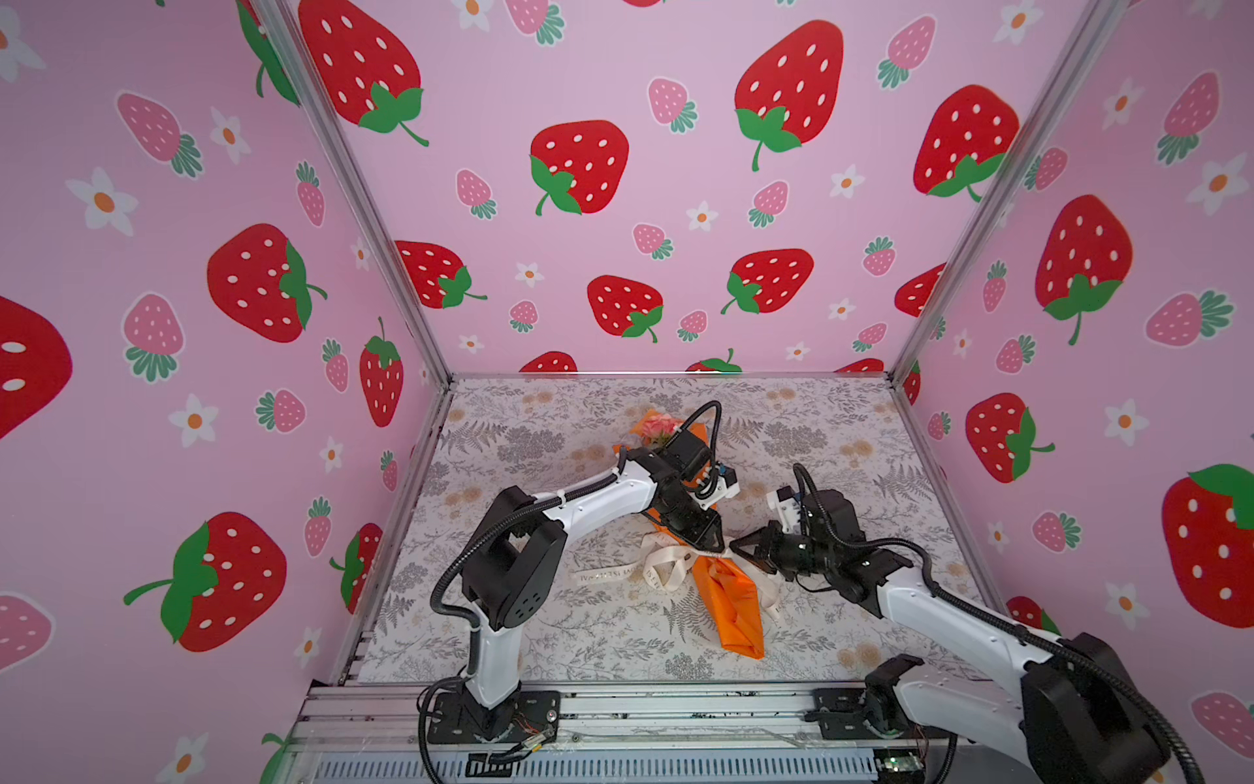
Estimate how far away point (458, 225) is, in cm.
95.5
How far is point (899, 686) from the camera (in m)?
0.634
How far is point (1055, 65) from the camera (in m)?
0.765
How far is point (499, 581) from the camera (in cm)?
49.7
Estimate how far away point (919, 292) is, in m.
1.091
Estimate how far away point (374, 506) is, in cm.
101.0
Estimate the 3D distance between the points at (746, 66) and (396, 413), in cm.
95.1
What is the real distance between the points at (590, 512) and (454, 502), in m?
0.564
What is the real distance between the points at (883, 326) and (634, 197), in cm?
68.1
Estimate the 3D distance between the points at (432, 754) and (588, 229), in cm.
93.7
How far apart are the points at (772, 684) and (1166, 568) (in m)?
0.555
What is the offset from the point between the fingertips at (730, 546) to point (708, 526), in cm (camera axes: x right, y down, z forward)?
-4.8, -4.9, -6.9
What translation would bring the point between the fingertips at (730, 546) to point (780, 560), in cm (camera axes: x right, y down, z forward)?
6.3, -0.1, -8.8
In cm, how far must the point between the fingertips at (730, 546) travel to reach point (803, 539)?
13.9
